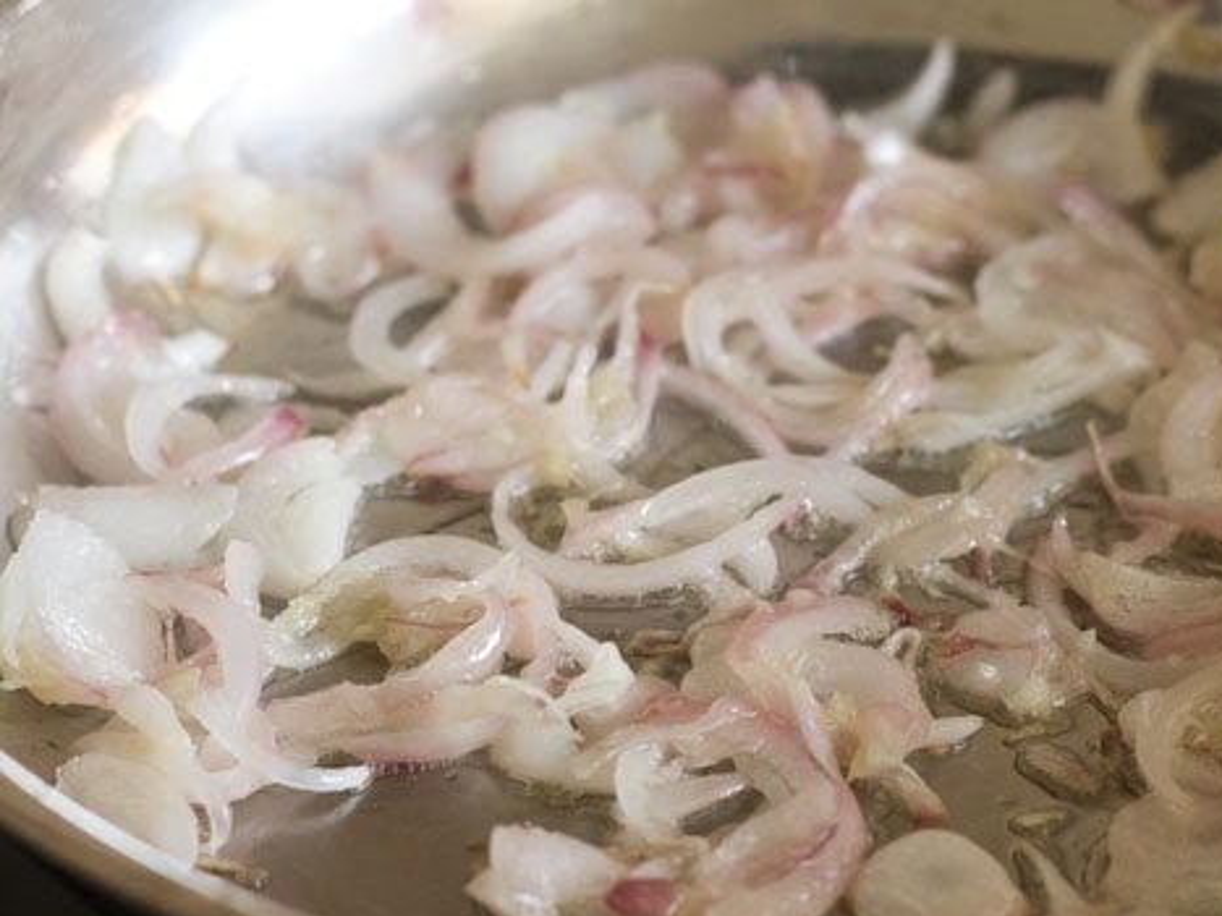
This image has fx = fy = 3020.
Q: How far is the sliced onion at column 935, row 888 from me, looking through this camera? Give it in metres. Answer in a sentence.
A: It's 0.395 m away.
